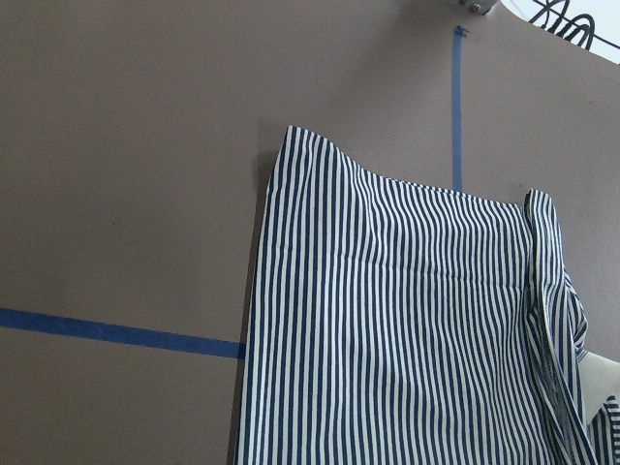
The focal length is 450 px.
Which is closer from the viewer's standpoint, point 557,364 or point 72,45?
point 72,45

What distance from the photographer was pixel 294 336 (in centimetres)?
30.0

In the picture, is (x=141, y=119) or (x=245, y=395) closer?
(x=245, y=395)

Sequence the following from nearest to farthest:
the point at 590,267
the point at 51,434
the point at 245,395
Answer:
the point at 51,434 < the point at 245,395 < the point at 590,267

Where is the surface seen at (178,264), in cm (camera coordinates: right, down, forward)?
(-8.5, 1.9, 29.0)

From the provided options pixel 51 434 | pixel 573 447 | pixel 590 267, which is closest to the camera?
pixel 51 434

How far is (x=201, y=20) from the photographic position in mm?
350

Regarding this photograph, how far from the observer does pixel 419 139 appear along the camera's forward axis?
39.9 cm

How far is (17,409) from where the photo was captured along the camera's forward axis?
0.238m

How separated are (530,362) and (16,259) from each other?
0.377 metres

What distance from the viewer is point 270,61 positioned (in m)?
0.363

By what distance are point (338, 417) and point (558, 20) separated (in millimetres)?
636

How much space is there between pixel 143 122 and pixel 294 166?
10.8cm

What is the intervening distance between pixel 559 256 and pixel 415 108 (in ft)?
0.606

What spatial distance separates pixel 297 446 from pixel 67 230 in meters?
0.194

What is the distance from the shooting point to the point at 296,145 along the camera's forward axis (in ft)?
1.077

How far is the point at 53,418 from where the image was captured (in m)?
0.242

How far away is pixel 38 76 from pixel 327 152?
0.655 ft

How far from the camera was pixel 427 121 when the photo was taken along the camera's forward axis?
1.340 feet

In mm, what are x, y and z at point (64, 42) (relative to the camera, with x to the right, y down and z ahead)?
(-167, -131, 304)

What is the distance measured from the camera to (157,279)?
0.926 feet

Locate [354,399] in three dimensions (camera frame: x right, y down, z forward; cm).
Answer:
(2.9, 11.1, 30.5)

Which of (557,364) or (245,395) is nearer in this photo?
(245,395)
